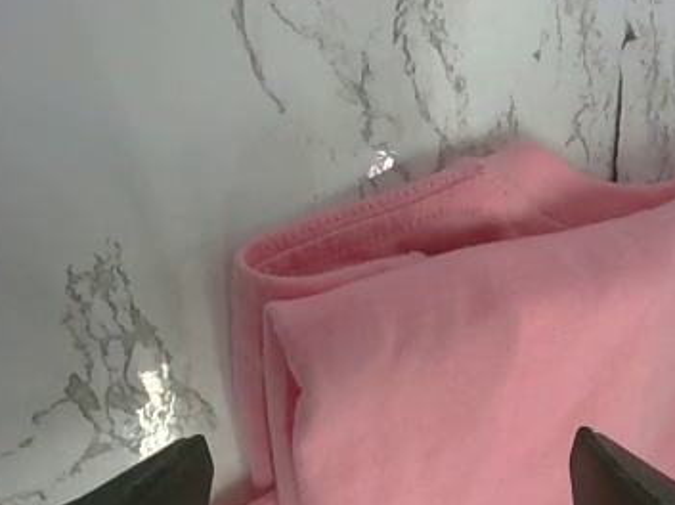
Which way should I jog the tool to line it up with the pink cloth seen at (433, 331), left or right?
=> To grasp the pink cloth seen at (433, 331), the jaws have to slide right.
